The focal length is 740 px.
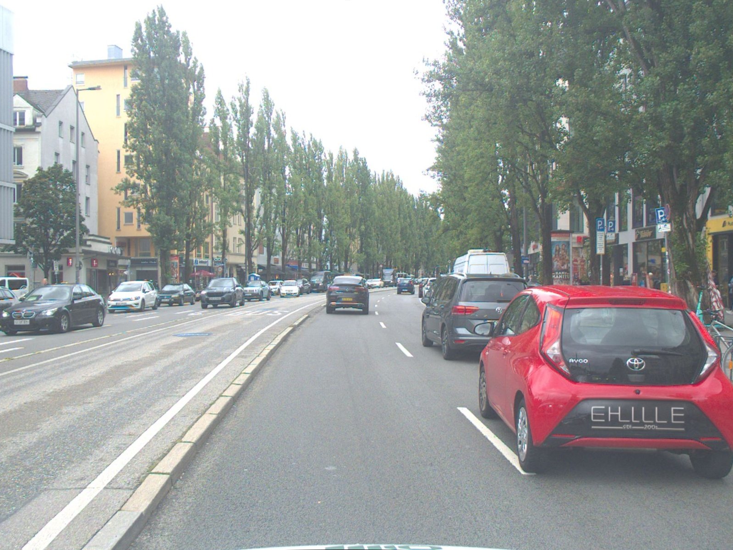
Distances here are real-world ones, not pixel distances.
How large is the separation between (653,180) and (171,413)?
755 inches

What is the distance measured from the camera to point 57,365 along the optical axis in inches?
471

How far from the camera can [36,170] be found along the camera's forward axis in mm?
66328

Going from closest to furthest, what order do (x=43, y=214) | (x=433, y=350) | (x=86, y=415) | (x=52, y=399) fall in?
(x=86, y=415) → (x=52, y=399) → (x=433, y=350) → (x=43, y=214)

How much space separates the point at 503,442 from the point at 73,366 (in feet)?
25.0

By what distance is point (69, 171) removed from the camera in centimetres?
7226

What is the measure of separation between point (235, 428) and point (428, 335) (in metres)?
9.76

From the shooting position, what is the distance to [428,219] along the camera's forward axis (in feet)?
258

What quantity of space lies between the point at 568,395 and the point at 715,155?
16726 mm

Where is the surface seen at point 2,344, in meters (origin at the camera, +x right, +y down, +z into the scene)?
(-9.19, 1.67, 18.43)

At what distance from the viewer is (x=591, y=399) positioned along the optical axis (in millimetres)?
5511

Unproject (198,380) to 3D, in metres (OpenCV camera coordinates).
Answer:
(-2.30, 1.36, 10.01)

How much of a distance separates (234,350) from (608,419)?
9787 millimetres

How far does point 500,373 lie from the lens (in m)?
7.52

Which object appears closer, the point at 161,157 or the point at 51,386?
the point at 51,386

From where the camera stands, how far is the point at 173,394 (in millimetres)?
8777

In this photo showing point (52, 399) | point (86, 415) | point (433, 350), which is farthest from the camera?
point (433, 350)

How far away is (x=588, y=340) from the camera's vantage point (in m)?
5.67

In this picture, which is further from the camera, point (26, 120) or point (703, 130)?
point (26, 120)

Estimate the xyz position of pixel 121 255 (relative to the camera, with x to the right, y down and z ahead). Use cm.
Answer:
(-2520, -196, 7525)

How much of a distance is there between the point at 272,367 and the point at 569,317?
7386mm

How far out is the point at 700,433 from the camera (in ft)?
17.7

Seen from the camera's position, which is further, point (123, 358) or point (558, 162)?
point (558, 162)
